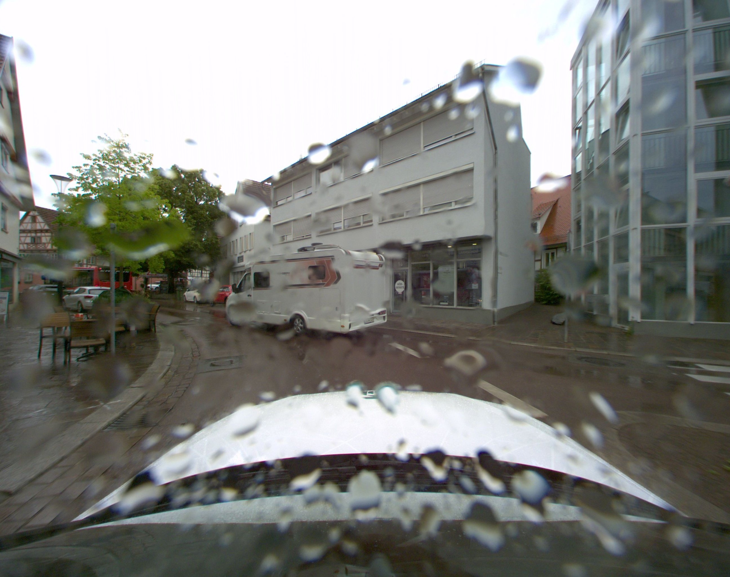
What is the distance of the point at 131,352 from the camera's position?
21.7ft

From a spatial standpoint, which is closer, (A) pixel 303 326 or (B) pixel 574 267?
(A) pixel 303 326

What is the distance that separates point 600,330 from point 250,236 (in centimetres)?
2458

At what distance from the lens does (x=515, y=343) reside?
25.0ft

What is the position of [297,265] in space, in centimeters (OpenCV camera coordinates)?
(-229, -67, 861)

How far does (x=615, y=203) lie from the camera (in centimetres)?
989

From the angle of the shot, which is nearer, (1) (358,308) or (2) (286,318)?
(1) (358,308)

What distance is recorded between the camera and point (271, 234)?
20.2 metres

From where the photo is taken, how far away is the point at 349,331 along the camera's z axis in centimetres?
751

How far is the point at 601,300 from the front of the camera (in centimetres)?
1037

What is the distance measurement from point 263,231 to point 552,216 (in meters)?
23.9

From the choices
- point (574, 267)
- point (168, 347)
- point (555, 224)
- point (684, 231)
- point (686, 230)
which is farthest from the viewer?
point (555, 224)

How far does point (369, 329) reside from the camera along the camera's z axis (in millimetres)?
8216

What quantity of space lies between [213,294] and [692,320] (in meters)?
23.5

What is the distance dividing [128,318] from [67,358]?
130 centimetres

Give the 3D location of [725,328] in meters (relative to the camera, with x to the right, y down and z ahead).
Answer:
(10.48, 1.20, 8.05)

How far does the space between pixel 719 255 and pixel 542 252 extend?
12.3 meters

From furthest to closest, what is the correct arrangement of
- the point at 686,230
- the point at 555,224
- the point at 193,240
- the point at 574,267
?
the point at 193,240 > the point at 555,224 > the point at 574,267 > the point at 686,230

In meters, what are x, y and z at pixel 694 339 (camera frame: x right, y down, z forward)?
(9.62, 1.55, 8.11)

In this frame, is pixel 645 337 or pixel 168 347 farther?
pixel 645 337

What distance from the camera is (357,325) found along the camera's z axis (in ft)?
24.4

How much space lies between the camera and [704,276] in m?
9.45

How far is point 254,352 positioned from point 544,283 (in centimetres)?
1818
